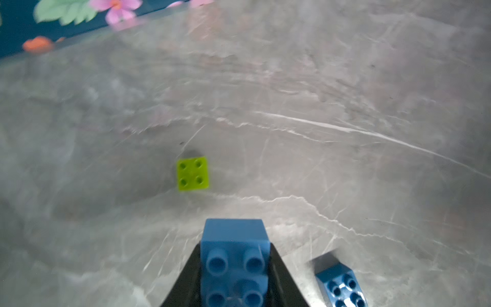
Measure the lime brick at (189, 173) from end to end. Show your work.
Actual size ≈ 3.2 cm
Edge pixels: (177, 175), (208, 172)
Size in the image = sqrt((208 - 177)^2 + (175 - 172)^2) = 31 px
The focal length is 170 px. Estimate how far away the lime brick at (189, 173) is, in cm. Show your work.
Depth = focal length * actual size / size in the image = 170 * 3.2 / 31 = 17.5 cm
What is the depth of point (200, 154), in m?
0.206
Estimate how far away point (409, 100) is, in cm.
22.6
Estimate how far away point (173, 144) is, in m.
0.208
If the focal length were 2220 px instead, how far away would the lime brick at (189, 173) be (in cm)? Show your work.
Depth = focal length * actual size / size in the image = 2220 * 3.2 / 31 = 229.2 cm
